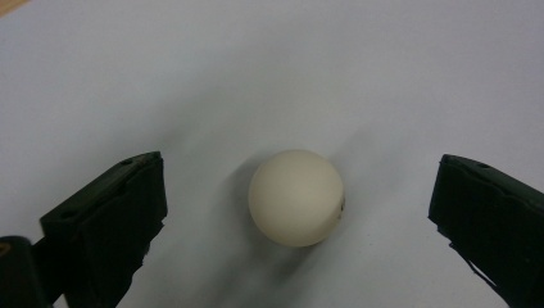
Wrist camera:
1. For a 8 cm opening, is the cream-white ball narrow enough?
yes
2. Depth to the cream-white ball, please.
10 cm
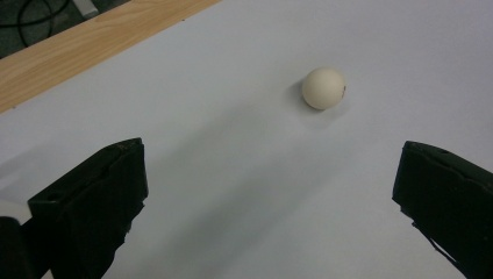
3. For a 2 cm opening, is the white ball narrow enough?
no
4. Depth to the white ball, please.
23 cm
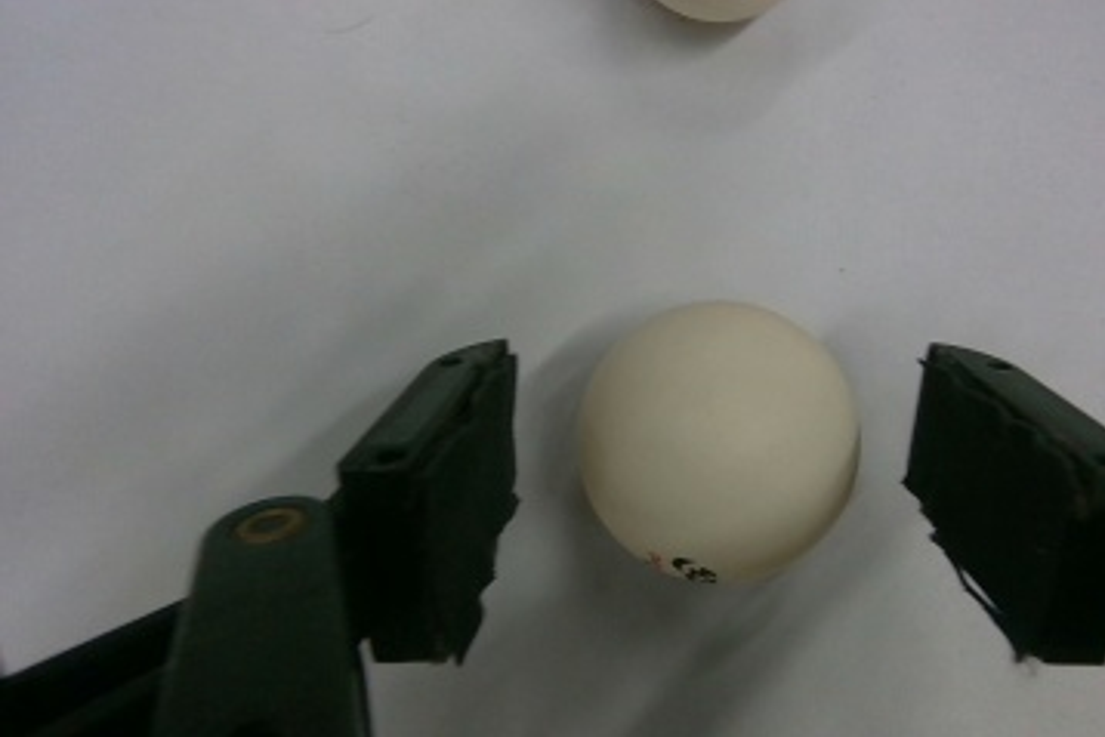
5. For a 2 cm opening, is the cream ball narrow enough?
no
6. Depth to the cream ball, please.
8 cm
